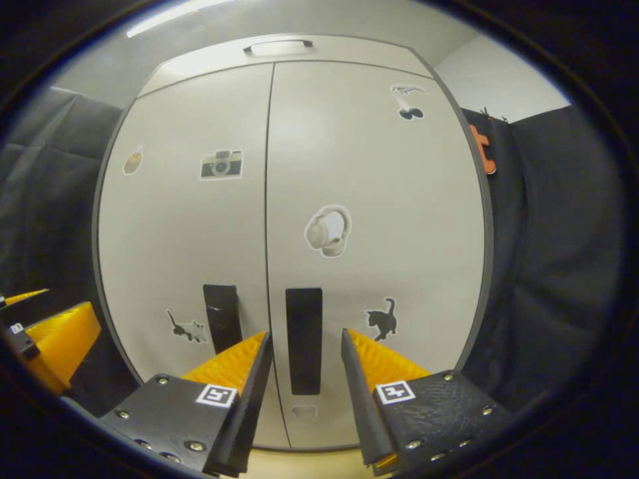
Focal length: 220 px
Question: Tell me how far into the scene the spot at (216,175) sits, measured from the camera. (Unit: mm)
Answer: 175 millimetres.

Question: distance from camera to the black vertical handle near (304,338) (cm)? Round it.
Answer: 17 centimetres.

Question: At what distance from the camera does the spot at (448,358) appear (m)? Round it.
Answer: 0.19 metres.

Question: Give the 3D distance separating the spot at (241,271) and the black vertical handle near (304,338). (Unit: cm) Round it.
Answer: 9 centimetres.

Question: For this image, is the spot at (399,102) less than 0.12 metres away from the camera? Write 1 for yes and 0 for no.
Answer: 0

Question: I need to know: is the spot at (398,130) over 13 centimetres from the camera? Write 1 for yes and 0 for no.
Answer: 1

